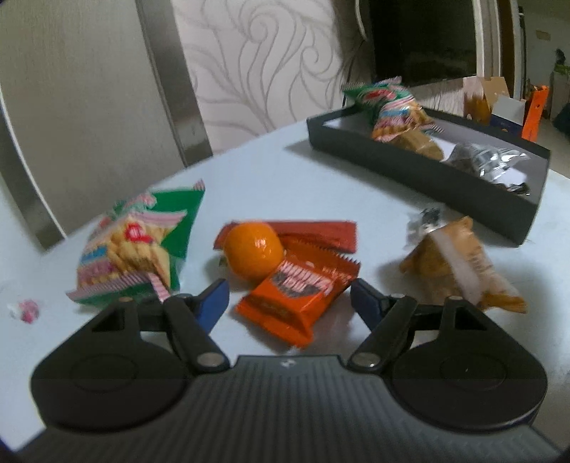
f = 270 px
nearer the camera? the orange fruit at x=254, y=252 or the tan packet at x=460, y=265 The tan packet.
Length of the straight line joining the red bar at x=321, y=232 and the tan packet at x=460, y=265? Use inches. Approximately 4.2 in.
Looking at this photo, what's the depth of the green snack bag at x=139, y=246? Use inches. Approximately 5.8 in.
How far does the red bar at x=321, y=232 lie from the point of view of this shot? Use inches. Approximately 7.9 in.
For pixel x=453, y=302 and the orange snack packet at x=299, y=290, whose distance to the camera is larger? The orange snack packet at x=299, y=290.
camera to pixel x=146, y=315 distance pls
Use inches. Approximately 3.1 in.
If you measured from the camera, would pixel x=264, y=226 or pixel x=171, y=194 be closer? Pixel x=264, y=226.
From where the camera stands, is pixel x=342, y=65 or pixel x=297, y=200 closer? Pixel x=297, y=200.
